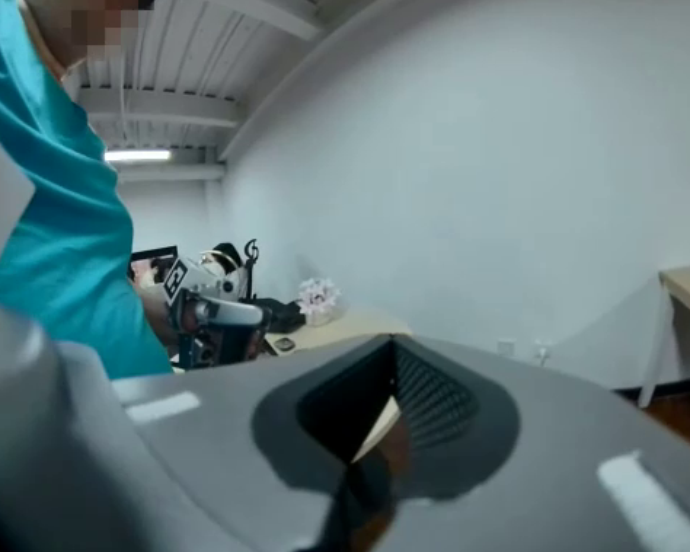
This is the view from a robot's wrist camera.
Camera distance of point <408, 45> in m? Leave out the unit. 0.796
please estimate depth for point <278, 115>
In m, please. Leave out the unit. 1.766
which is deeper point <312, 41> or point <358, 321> point <312, 41>
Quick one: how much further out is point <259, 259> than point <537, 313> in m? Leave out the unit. 1.834
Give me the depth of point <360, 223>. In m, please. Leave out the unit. 1.395
